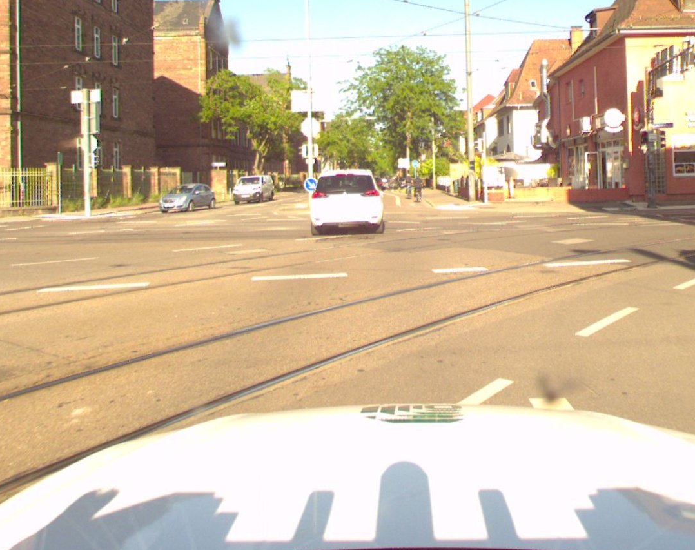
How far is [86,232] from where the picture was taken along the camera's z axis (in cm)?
2020

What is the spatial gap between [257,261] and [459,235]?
5.30 meters

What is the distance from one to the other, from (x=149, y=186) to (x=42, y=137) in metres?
11.2

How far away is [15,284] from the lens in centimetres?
964

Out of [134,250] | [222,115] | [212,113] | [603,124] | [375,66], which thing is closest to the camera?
[134,250]

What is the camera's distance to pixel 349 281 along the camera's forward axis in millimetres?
9033

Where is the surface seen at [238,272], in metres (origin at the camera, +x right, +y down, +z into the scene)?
(-1.66, -0.08, 10.07)

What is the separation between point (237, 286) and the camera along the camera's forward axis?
8.97 meters

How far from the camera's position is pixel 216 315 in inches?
287

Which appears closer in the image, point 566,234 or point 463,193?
point 566,234

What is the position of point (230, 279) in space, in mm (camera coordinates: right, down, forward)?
(-1641, 27, 9352)

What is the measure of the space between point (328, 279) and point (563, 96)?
3183 cm

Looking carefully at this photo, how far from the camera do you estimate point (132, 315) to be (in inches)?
290

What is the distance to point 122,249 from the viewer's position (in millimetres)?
13953

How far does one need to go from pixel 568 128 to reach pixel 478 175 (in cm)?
611

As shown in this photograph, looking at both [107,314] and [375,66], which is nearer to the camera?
[107,314]

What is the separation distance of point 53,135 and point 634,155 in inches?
1262

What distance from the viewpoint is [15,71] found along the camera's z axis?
110ft

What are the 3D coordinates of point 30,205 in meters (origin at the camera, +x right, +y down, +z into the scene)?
(-17.03, -3.92, 35.49)

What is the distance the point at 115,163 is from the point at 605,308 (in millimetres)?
44837

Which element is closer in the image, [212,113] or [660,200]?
[660,200]

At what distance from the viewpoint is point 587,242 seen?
12754mm

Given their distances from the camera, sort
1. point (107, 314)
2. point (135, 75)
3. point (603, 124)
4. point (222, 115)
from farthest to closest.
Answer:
point (222, 115), point (135, 75), point (603, 124), point (107, 314)
